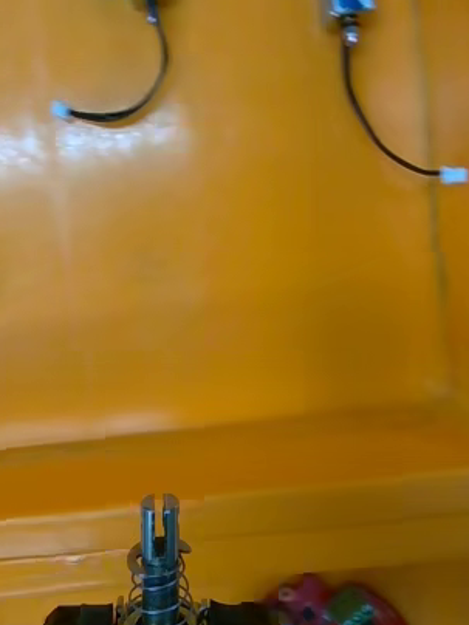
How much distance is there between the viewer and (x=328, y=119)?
0.822 feet

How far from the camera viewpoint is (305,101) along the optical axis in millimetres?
249

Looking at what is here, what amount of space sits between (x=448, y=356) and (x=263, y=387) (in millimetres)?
77

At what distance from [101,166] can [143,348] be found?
0.078 metres

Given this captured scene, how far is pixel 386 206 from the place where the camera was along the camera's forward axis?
255 millimetres

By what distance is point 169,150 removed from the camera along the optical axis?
0.249 m

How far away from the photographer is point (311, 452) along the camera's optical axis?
0.227 m

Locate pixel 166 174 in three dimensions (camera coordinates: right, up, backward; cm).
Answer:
(-2.8, 5.6, -25.0)

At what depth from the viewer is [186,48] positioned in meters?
0.245

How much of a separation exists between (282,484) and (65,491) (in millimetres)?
78

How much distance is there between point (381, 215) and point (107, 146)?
0.115m

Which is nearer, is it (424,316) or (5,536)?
(5,536)

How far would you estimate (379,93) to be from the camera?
250 mm

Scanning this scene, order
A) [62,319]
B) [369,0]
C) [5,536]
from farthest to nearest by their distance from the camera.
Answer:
[62,319], [369,0], [5,536]

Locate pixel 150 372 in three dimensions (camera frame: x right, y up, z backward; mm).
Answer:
(-36, -26, -257)

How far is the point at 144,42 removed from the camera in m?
0.244

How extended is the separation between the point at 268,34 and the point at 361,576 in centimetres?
23.2

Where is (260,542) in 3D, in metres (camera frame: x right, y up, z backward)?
(0.009, -0.077, -0.202)

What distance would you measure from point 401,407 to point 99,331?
13.1 cm

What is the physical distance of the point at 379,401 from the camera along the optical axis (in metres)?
0.263

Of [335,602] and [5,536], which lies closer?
[5,536]

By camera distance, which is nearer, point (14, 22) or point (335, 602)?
point (14, 22)

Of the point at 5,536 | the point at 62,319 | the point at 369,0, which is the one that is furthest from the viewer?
the point at 62,319
